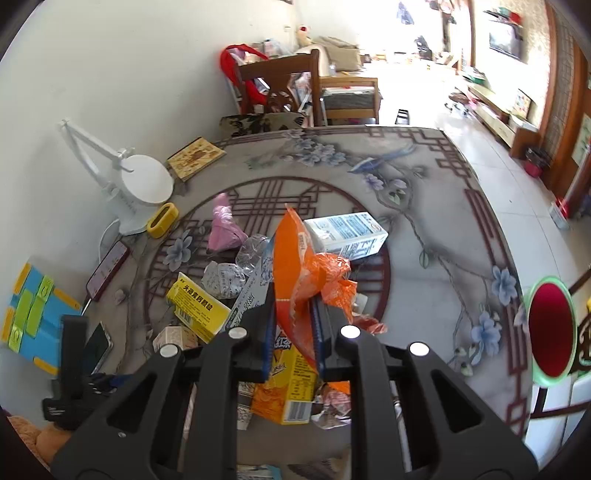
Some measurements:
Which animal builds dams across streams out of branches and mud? a beaver
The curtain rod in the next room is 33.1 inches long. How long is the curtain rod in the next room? 33.1 inches
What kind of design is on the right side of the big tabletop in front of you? blue flowers on branches
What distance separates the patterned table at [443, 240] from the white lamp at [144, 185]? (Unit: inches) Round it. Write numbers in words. twenty-five inches
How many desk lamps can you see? one
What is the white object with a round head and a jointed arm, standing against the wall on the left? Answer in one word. lamp
